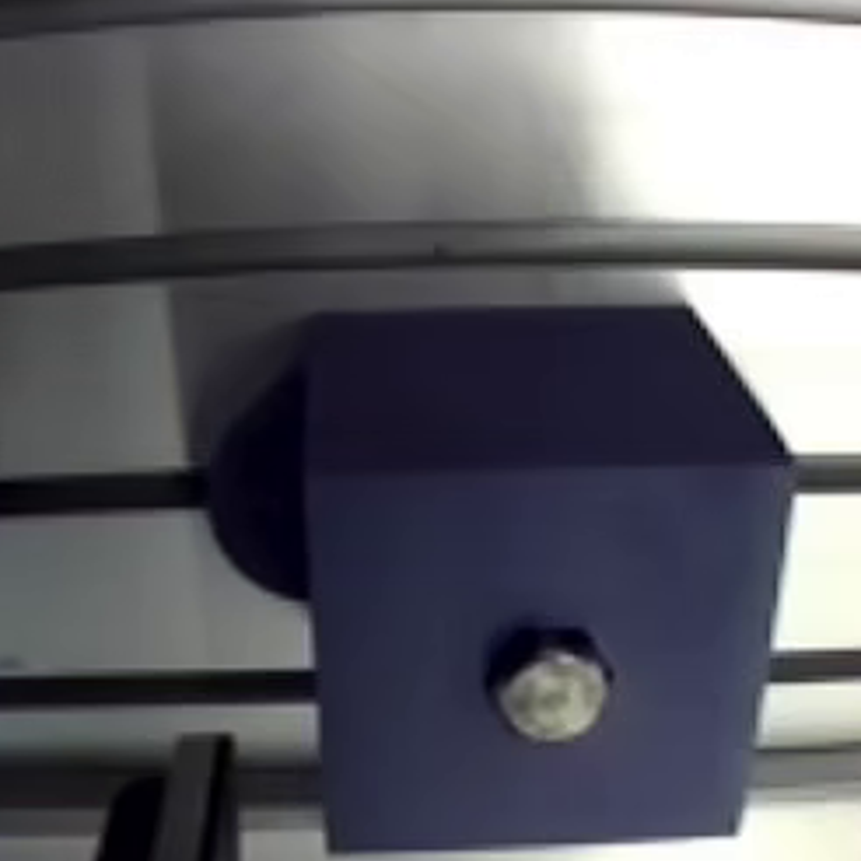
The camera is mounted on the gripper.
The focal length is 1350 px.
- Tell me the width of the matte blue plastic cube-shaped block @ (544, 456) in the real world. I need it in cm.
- Best guess: 7.3 centimetres.
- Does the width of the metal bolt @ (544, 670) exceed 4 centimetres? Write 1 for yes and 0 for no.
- 0
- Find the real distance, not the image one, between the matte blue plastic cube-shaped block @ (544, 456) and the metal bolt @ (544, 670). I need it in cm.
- I'd say 3.3 centimetres.
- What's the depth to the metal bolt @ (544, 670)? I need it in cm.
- I'd say 20.6 centimetres.
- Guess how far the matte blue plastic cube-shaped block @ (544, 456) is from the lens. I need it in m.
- Maybe 0.198 metres.
